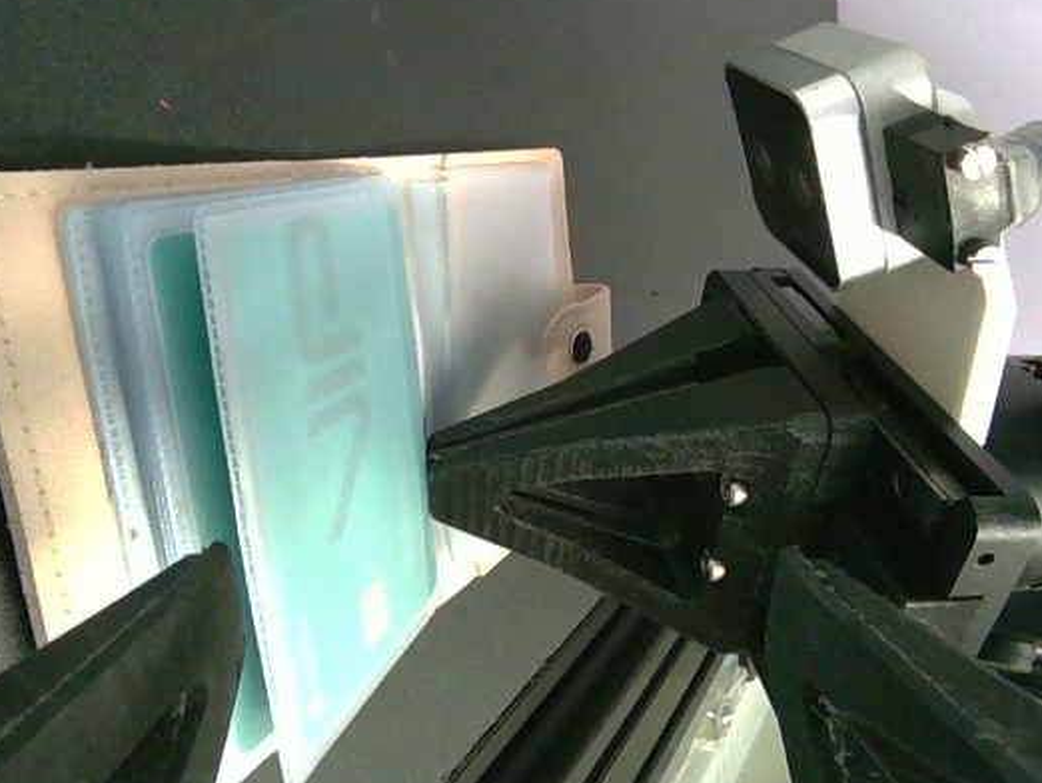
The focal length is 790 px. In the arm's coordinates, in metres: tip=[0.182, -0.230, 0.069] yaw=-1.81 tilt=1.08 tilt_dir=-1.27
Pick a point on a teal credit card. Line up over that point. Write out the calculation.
Teal credit card: at (310, 322)
Spot straight below the gripper: (242, 542)
Error right in the image ≈ 0.014 m
Error up in the image ≈ 0.034 m
Image right, in the arm's axes = (cos(yaw), sin(yaw)) = (cos(-1.81), sin(-1.81)) = (-0.237, -0.972)
Image up, in the arm's axes = (-sin(yaw), cos(yaw)) = (0.972, -0.237)
Move = error right × image right + error up × image up = 0.014 × (-0.237, -0.972) + 0.034 × (0.972, -0.237) = (0.030, -0.022) m
Target = tip + move = (0.182, -0.230) + (0.030, -0.022) = (0.212, -0.252) m
Distance to move = √(0.030² + (-0.022)²) = 0.037 m
Lined up to begin with (within 0.02 m)? 0.037 ≥ 0.02, so no
